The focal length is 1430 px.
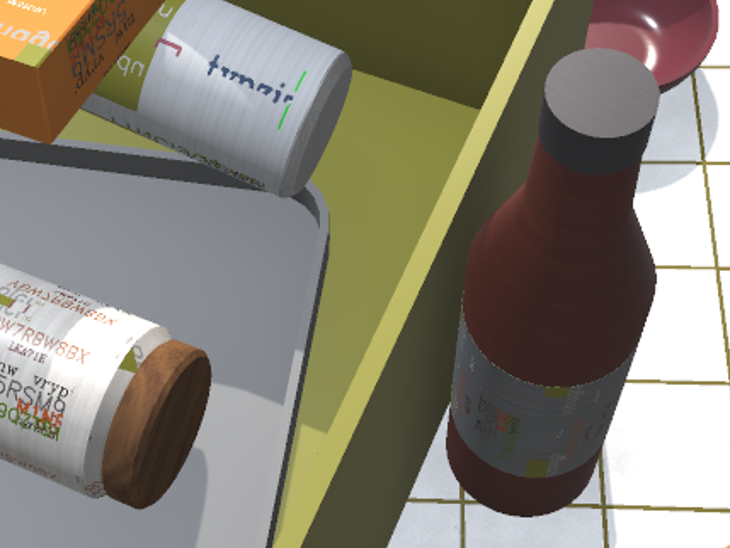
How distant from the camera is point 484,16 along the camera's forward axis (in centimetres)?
60.9

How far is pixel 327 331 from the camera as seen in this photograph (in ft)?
1.99

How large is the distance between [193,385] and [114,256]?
4.10 inches

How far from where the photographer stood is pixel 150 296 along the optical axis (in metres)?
0.61

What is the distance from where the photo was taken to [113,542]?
554mm

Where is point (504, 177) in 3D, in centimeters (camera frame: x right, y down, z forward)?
(5.0, -3.4, 51.4)

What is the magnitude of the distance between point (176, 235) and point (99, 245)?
0.112ft

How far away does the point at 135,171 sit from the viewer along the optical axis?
0.64 m

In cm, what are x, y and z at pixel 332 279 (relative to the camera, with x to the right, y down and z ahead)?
(-1.4, 0.3, 61.8)

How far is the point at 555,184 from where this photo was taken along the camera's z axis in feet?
1.32

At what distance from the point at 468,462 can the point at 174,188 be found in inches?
7.45

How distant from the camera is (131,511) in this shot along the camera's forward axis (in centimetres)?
56.1

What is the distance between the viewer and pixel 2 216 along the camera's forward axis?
631mm
